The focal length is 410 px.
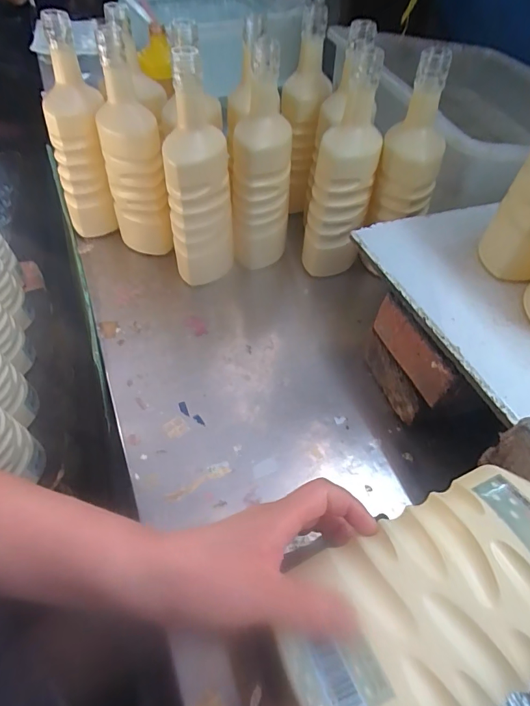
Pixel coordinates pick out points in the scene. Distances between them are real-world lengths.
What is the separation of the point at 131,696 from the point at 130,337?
1.183ft

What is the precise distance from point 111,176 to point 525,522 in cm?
55.2

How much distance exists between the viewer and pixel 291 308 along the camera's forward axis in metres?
0.56

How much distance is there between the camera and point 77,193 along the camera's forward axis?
0.56m

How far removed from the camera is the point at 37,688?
0.21 meters

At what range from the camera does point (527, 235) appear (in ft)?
1.26

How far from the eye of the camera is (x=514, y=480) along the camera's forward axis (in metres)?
0.25

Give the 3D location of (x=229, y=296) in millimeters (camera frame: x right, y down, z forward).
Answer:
(-48, -76, 564)

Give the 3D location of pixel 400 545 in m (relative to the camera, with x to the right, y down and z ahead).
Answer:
(0.081, 0.115, 0.244)

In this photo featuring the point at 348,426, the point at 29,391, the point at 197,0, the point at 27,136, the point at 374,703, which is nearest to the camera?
the point at 374,703

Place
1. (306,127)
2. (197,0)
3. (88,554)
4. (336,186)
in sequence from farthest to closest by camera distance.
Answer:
(197,0), (306,127), (336,186), (88,554)

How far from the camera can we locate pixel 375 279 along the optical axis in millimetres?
598

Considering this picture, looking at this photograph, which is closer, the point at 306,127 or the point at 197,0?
the point at 306,127

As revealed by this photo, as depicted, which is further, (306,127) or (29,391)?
(29,391)

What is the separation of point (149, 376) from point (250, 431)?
5.34 inches

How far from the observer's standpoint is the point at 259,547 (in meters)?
0.24

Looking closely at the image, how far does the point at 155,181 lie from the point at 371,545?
1.540 ft

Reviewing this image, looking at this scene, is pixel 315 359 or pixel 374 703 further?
pixel 315 359

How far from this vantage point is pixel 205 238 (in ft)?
1.71

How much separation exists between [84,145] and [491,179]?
0.50 metres

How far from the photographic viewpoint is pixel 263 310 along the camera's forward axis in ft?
1.82

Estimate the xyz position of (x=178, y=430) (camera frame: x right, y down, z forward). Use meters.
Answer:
(-0.091, 0.081, 0.428)

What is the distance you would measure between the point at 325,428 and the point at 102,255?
405 millimetres
